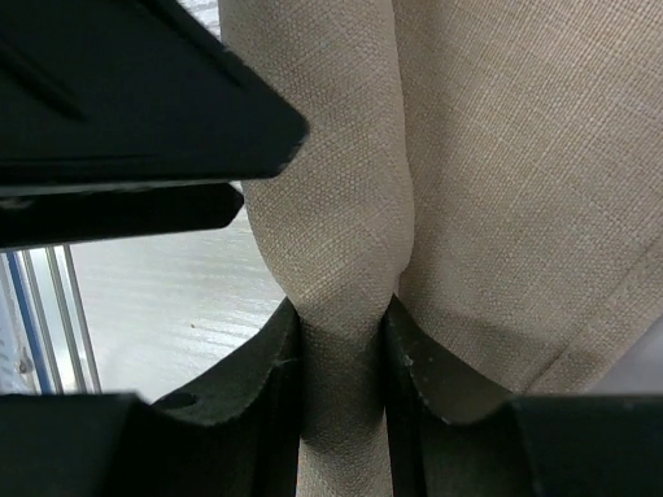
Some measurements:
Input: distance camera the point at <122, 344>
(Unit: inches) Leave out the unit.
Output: 10.2
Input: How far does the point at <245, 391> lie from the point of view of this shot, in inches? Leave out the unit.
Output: 3.4
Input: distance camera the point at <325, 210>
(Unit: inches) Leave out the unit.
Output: 4.6
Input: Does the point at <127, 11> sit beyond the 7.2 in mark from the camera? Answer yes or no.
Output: No
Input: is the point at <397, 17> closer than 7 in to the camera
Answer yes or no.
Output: Yes
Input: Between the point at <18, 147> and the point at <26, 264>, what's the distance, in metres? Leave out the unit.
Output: 0.263
